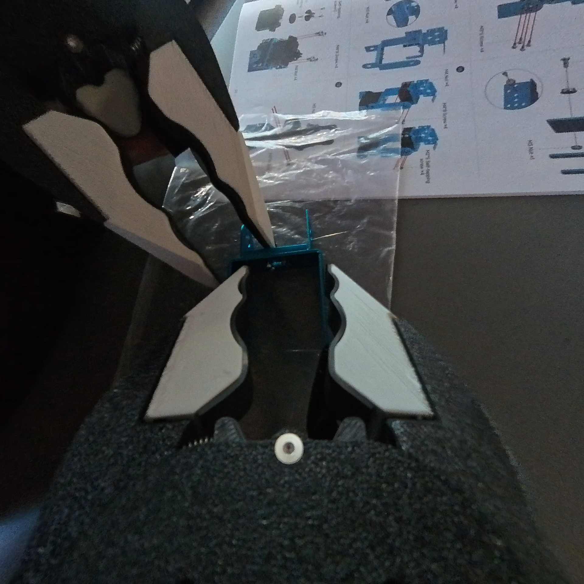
### Let me check the distance from the spot at [2, 295] to the bracket at pixel [284, 252].
roughly 17.7 cm

### Could you estimate how far the bracket at pixel [284, 252] is from the camera?
roughly 14.2 cm

### closest to cam between the spot at [2, 295] and the spot at [507, 373]?
the spot at [507, 373]

### Does the camera see the spot at [532, 131] at a greater distance than the spot at [570, 463]? Yes or no?
yes

### distance from camera to the spot at [556, 434]?
roughly 12.0 cm

### Give me the range from the camera to the spot at [308, 137].
roughly 18.8 cm

### Has the spot at [13, 272] got more than 10 cm of space between it and the camera? Yes or no?
yes

### Report the point-to-point distance between the spot at [570, 463] and the spot at [13, 272].
roughly 32.5 cm

